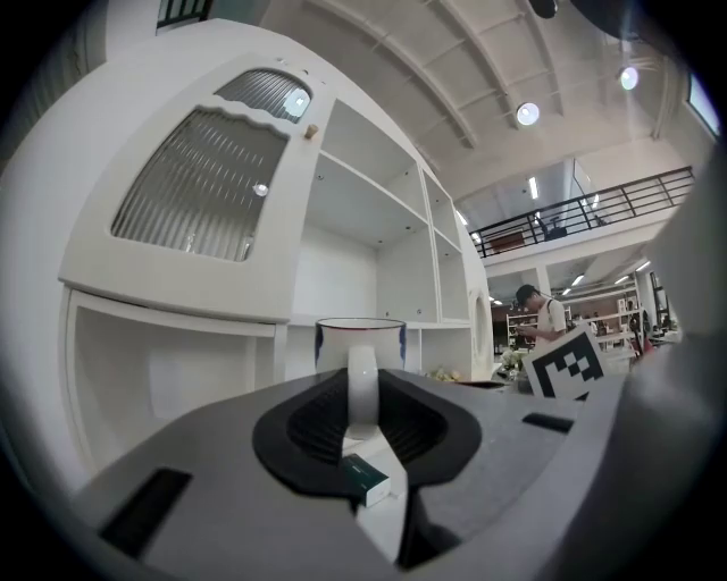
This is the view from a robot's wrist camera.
What is the depth value of the surface at column 423, row 144 in meters?
=> 3.882 m
Find a handle and give the pixel. It may not be in the frame, in which case answer 'missing'.
=> column 361, row 380
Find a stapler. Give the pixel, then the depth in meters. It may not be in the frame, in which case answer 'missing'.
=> missing
